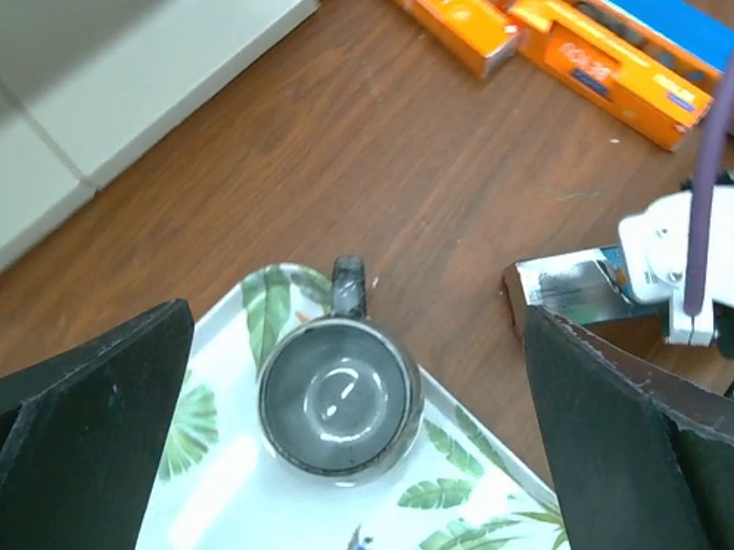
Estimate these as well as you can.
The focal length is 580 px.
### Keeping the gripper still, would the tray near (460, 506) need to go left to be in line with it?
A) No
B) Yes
B

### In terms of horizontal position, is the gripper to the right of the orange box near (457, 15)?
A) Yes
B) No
B

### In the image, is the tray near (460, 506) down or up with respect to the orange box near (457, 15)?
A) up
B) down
B

